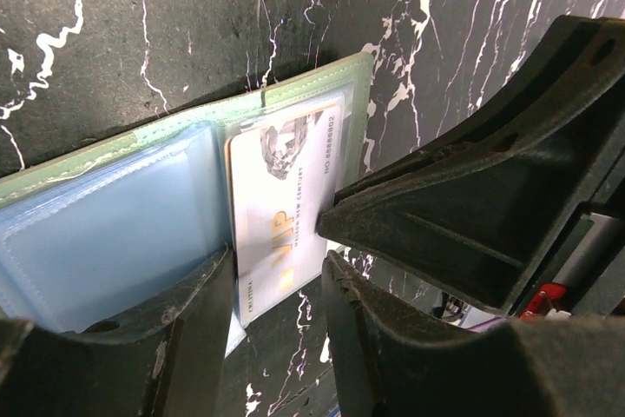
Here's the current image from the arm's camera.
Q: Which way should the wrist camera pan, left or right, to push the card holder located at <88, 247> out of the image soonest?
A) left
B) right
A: B)
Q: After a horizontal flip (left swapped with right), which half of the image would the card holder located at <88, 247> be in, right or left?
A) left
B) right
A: B)
